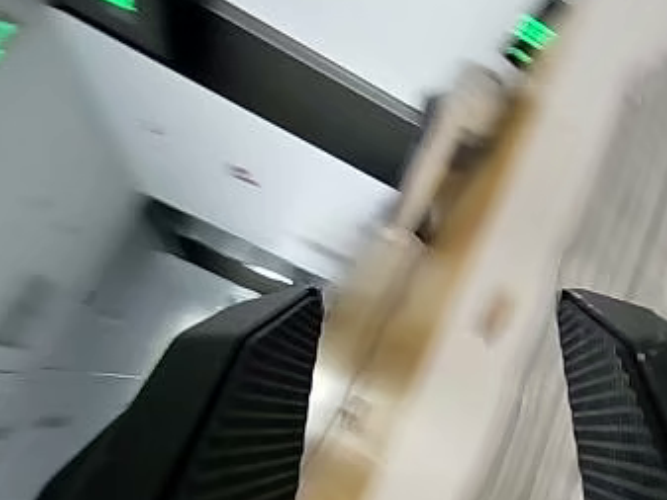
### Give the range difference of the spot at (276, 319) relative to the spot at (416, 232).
About -788 millimetres

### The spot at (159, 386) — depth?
About 71 millimetres

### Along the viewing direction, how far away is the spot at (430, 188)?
About 810 millimetres

